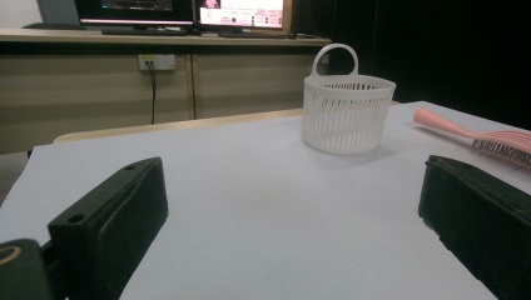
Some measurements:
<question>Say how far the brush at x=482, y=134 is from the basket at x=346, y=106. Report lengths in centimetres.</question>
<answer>23.9</answer>
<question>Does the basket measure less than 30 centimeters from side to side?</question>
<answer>Yes.</answer>
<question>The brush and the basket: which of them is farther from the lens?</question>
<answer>brush</answer>
